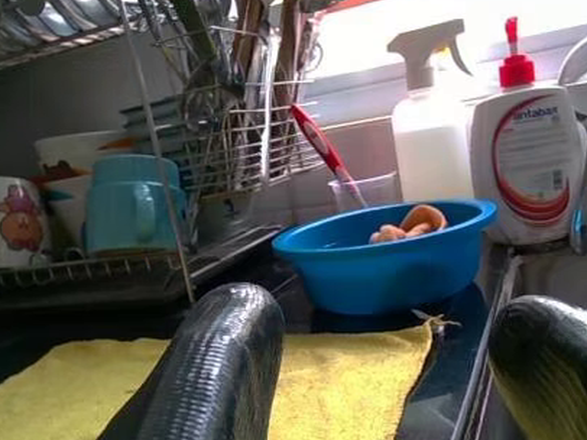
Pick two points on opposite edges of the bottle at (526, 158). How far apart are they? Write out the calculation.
Actual size ≈ 15.9 cm
Edges: (526, 57), (526, 243)
Apparent size = 243 − 57 = 186 px
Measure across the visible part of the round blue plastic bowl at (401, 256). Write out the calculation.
Actual size ≈ 12.6 cm
Edges: (300, 273), (481, 243)
Apparent size = √((481 − 300)² + (273 − 243)²) = 183 px
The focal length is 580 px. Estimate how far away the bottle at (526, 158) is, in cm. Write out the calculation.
Distance from the camera = focal length × actual size ÷ apparent size = 580 × 15.9 ÷ 186 = 49.6 cm
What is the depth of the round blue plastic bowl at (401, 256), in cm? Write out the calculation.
Distance from the camera = focal length × actual size ÷ apparent size = 580 × 12.6 ÷ 183 = 39.9 cm
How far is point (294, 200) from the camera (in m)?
0.644
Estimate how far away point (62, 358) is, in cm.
42.4
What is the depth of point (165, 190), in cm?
46.3
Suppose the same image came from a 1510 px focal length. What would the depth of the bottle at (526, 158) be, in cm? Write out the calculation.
Distance from the camera = focal length × actual size ÷ apparent size = 1510 × 15.9 ÷ 186 = 129.1 cm
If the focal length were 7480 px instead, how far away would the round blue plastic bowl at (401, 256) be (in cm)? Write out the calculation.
Distance from the camera = focal length × actual size ÷ apparent size = 7480 × 12.6 ÷ 183 = 515.0 cm
